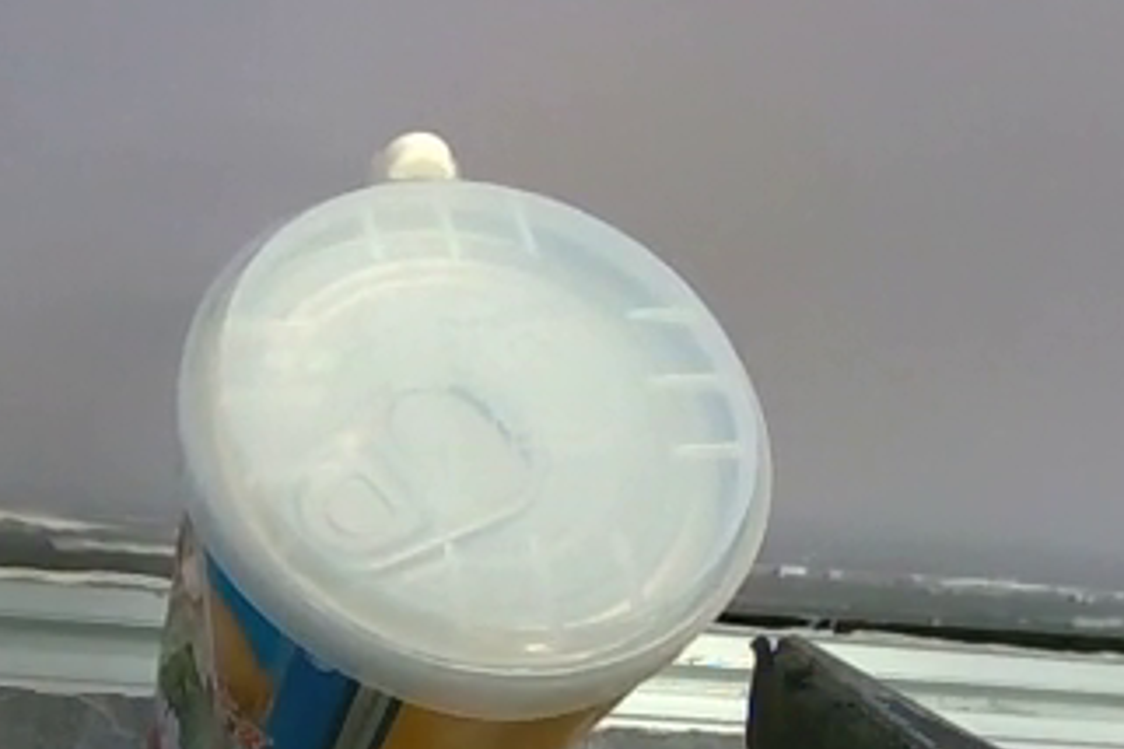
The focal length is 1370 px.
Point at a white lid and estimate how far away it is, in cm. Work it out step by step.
Location: (477, 439)
Endpoints: (268, 242), (676, 650)
Size in the image = sqrt((676 - 268)**2 + (650 - 242)**2) = 577 px
True size ~ 6.3 cm
Depth = focal length * true size / size in the image = 1370 * 6.3 / 577 = 15.0 cm
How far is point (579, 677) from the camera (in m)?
0.14
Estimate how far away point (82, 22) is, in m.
0.21
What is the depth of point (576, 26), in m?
0.22
